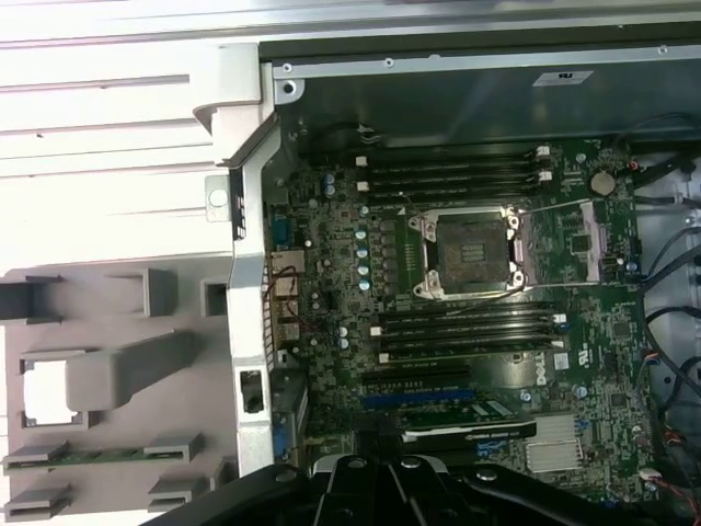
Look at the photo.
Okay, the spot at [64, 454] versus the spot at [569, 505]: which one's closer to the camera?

the spot at [569, 505]

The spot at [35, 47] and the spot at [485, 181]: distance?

around 0.408 metres

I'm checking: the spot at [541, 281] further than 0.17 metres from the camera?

yes

